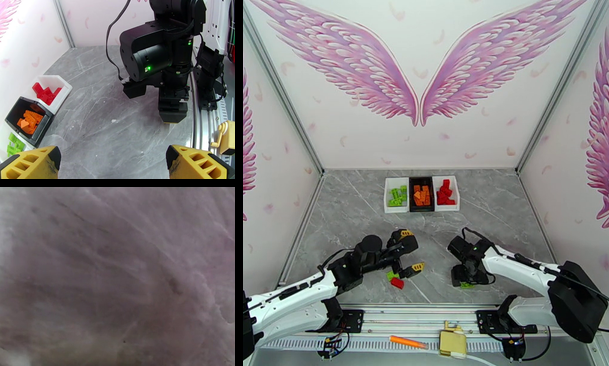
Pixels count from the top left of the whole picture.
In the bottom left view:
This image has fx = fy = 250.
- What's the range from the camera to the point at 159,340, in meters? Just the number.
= 0.089
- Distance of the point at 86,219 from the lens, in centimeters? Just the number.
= 6.7
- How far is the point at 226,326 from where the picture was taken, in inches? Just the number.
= 3.6
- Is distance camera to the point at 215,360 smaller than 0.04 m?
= No
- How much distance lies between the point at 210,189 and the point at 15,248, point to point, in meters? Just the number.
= 0.062
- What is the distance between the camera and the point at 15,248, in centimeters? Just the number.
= 6.8
